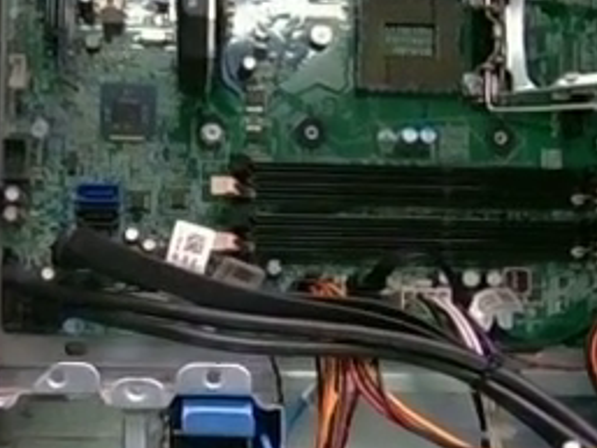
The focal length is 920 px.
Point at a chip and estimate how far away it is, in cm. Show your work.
Location: (410, 42)
Edges: (357, 40), (459, 44)
Apparent size = √((459 - 357)² + (44 - 40)²) = 102 px
True size ≈ 4.0 cm
Depth = focal length × true size / apparent size = 920 × 4.0 / 102 = 36.1 cm
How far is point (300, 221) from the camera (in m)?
0.35
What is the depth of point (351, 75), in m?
0.36
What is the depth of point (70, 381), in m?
0.21
